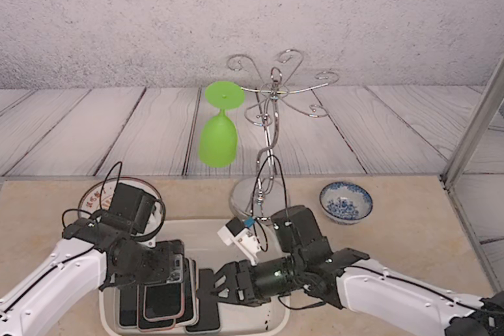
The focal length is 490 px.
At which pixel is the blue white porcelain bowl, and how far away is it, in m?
(344, 202), 1.164 m
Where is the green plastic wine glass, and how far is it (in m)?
(217, 138), 0.988 m
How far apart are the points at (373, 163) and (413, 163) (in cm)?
10.0
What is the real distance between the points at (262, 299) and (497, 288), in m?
0.63
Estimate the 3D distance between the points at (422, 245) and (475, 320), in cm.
64.2
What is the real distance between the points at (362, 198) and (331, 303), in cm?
52.5
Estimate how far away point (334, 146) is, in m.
1.21
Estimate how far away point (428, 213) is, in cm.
116.5
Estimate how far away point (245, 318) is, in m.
0.98
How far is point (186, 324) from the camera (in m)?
0.94
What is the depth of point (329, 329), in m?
0.97
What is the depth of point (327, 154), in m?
1.23
